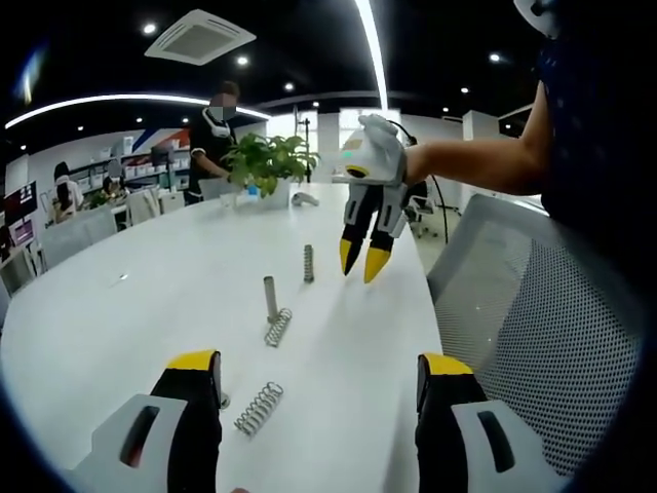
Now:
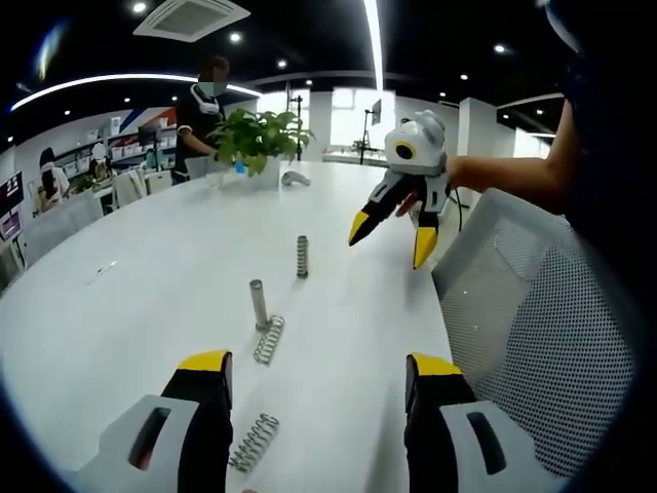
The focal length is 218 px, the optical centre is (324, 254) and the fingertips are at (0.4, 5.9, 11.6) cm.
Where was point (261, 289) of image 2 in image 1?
[272, 284]
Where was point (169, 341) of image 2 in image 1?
[178, 340]
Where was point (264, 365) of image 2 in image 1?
[273, 347]
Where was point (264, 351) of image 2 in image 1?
[273, 337]
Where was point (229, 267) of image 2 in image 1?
[239, 276]
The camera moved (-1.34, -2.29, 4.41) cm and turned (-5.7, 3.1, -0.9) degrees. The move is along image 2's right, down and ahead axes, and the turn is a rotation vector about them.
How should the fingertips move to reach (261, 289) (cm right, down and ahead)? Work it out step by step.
Same point in image 1: (272, 284)
Lens distortion: small
Without the rotation = (272, 284) rotated by (5.7, -3.1, 0.9) degrees = (260, 261)
Disparity in y = 261 - 289 = -28 px
Pixels from centre = 261 - 254 = 7 px
Depth = (focal length * move down - pixels from centre * move ahead) / disparity = (218 * (-2.29) - 7 * 4.41) / (-28) = (-499.22 - 30.87) / (-28) = -530.09 / (-28) = 18.9 cm
Right of the camera ~ -5.7 cm
Down from the camera ~ 3.1 cm
Offset = (right, down, depth) - fingertips = (-5.7, 3.1, 18.9) - (0.4, 5.9, 11.6) = (-6.1, -2.8, 7.3) cm
If I closed now, would that point be between the fingertips? no
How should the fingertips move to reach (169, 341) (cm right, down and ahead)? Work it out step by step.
Same point in image 1: (178, 340)
Lens distortion: too large to triangulate
Depth by eye ~ 17.5 cm
Right of the camera ~ -16.4 cm
Down from the camera ~ 9.2 cm
Offset = (right, down, depth) - fingertips = (-16.4, 9.2, 17.5) - (0.4, 5.9, 11.6) = (-16.8, 3.3, 5.9) cm
If I closed now, would that point be between the fingertips? no
